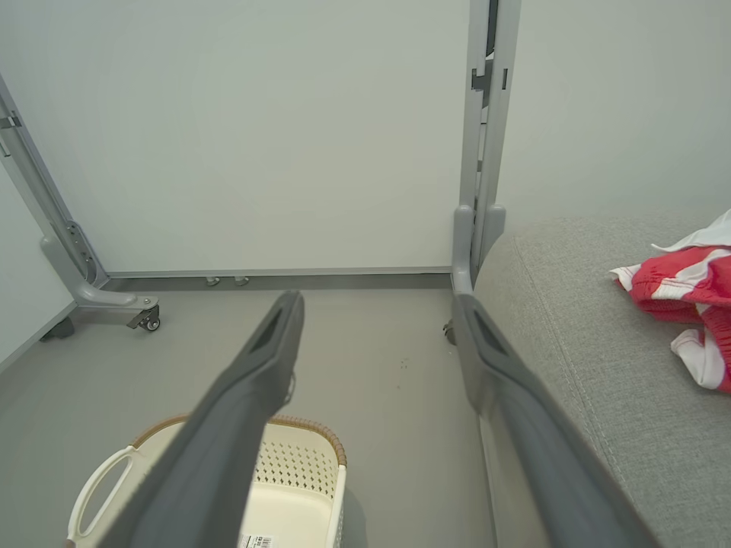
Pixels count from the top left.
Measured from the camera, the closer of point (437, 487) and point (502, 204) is point (437, 487).
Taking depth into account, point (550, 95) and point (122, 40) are 81.0cm apart.
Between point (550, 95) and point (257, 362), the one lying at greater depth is point (550, 95).
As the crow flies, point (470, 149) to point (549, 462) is 76.4cm.
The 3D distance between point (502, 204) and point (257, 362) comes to 80.1cm.
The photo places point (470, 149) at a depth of 74.8cm.
